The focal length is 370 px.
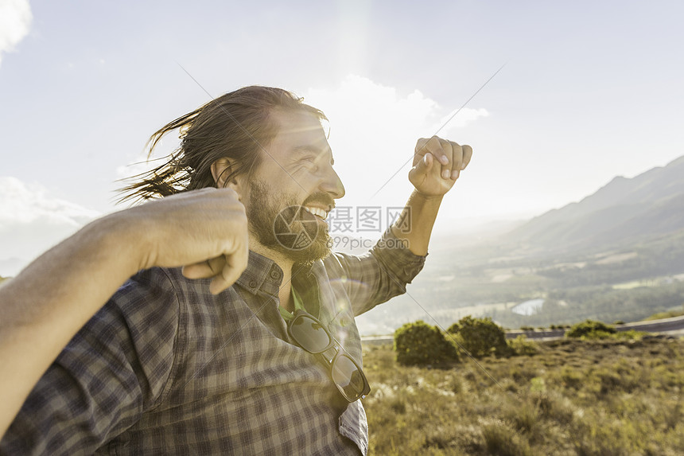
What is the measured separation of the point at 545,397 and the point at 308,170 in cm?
664

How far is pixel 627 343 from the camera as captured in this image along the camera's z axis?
15.9 metres

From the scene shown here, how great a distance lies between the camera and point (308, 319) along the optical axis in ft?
6.18

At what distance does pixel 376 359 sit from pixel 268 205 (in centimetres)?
1179

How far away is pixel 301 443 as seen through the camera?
1.55m

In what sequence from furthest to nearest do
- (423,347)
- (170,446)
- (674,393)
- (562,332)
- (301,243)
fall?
(562,332)
(423,347)
(674,393)
(301,243)
(170,446)

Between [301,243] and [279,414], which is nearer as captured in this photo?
[279,414]

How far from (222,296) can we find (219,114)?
55.7 inches

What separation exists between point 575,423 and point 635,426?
3.34ft

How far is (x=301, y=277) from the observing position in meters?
2.36

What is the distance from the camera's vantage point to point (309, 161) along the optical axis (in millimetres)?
2404

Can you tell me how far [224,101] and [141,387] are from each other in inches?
75.9

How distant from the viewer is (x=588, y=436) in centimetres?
530

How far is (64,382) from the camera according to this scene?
1.02m

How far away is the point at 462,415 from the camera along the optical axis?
607 cm

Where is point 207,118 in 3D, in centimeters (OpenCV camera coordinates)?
(-90, -73, 247)

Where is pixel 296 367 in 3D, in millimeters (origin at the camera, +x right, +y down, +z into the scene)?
(-205, 625, 1666)

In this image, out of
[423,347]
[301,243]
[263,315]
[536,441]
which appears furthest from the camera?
[423,347]

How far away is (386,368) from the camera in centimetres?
1082

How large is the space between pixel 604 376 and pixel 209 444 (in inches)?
437

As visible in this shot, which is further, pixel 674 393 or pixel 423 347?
pixel 423 347

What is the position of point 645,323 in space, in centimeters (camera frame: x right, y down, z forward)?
(2493, 784, 3050)

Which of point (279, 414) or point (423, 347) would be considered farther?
point (423, 347)
